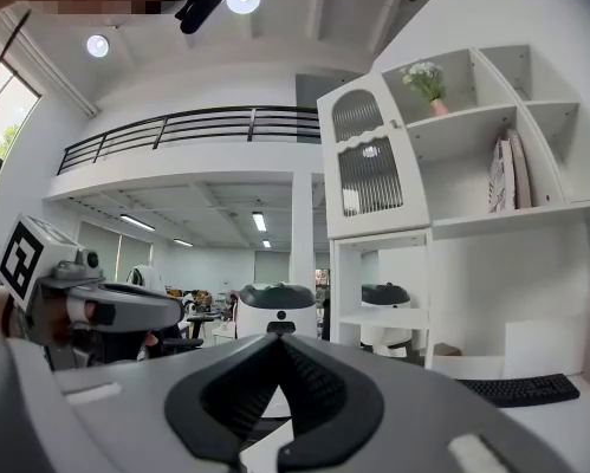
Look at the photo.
Estimate the camera's range to the surface at column 291, row 105. (in m)
=> 2.53
How much distance separates the camera from the surface at column 350, row 312 (m)?
=> 0.56
The surface at column 331, row 151 is how far from the camera (m)?
=> 0.63
How far does the surface at column 137, row 156 sit from the surface at column 291, row 105 (m)?
=> 2.47
